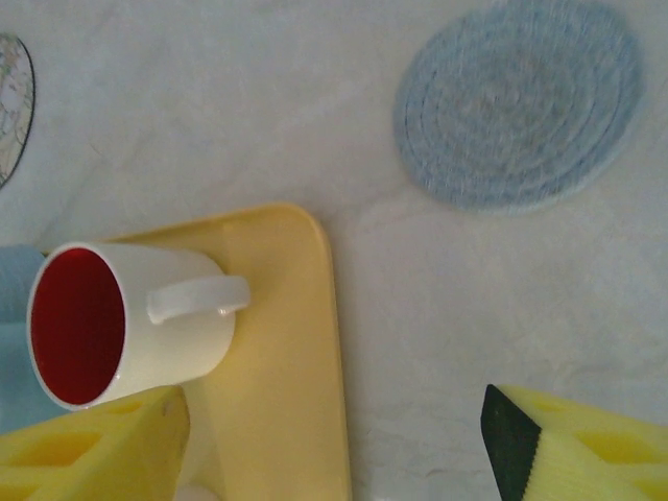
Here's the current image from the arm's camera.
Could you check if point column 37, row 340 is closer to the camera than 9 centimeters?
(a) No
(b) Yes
(a)
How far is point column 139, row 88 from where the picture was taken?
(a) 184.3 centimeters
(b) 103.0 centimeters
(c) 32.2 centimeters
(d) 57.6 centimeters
(c)
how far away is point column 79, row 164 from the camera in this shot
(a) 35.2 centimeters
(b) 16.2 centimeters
(a)
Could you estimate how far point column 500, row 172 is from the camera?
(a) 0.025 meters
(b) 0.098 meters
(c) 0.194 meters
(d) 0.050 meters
(c)
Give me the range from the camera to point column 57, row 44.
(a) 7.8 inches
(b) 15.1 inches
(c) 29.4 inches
(b)
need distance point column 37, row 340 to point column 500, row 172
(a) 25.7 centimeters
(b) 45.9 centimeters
(a)
